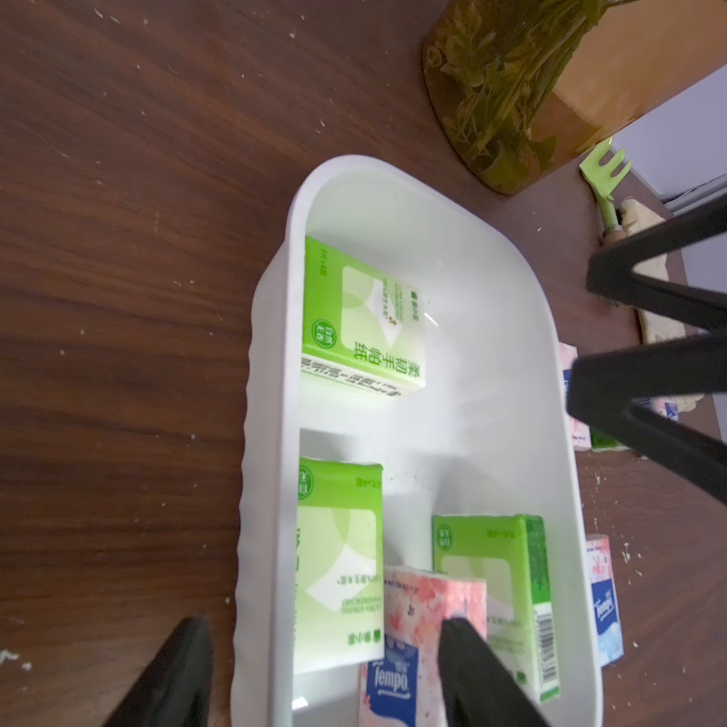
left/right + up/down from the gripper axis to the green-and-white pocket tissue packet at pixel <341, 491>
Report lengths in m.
Move 0.002 metres to the right and 0.021 metres down.
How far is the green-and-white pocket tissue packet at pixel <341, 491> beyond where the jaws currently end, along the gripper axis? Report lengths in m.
About 0.071 metres.
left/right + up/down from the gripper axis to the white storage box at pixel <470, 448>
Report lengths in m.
The in-plane displacement from the gripper axis to the white storage box at pixel <470, 448> amounts to 0.081 metres to the right and 0.050 metres down.
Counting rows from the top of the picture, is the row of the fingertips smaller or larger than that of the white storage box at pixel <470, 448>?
The row number is larger for the fingertips.
